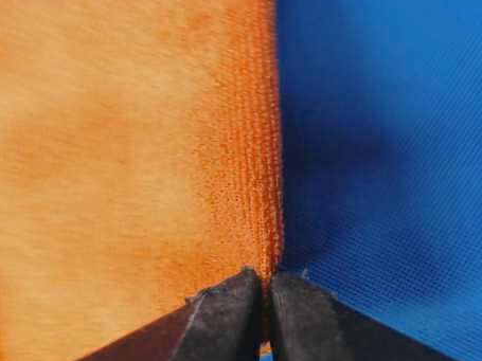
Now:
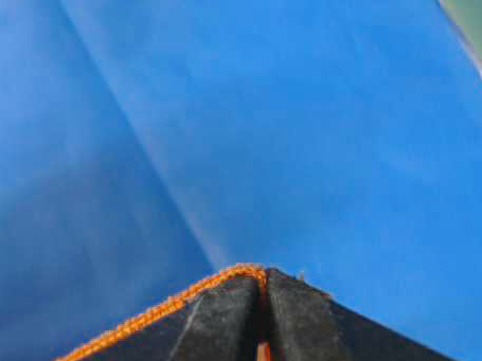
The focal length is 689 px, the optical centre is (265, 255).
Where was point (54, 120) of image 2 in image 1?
out of view
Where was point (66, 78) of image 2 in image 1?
out of view
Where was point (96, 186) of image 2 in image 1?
out of view
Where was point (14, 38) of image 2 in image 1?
out of view
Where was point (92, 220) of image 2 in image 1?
out of view
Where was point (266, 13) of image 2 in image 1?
out of view
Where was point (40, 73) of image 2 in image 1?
out of view
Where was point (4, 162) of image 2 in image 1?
out of view
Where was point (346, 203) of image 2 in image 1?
out of view
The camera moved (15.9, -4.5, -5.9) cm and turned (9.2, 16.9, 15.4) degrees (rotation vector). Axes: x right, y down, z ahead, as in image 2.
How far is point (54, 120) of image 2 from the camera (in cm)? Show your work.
In image 1: out of view, so can't triangulate
Estimated depth ≈ 33.3 cm
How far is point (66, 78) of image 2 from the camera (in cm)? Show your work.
In image 1: out of view, so can't triangulate
Estimated depth ≈ 33.8 cm
